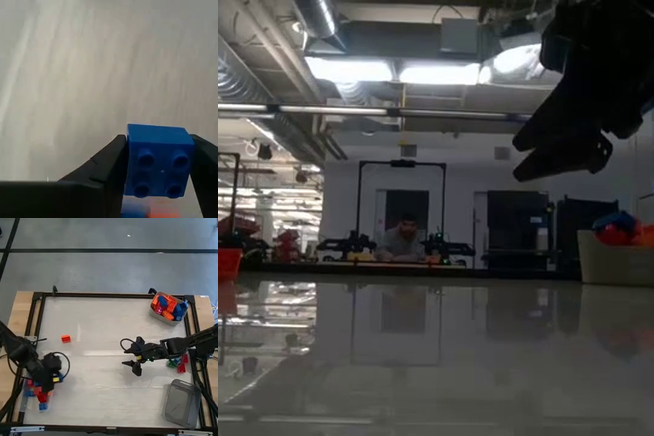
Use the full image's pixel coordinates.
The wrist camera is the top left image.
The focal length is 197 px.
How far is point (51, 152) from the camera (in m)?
0.194
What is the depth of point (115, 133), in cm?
21.6
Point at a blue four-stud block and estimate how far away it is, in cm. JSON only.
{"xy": [159, 159], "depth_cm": 8.8}
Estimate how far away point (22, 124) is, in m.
0.189
